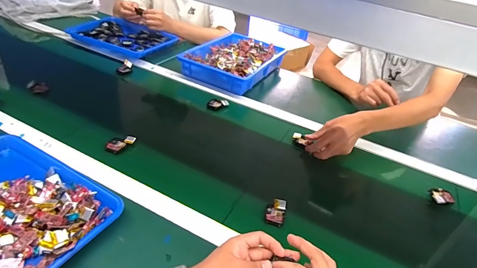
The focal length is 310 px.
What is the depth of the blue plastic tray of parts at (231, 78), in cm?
106.9
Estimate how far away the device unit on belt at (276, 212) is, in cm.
58.3
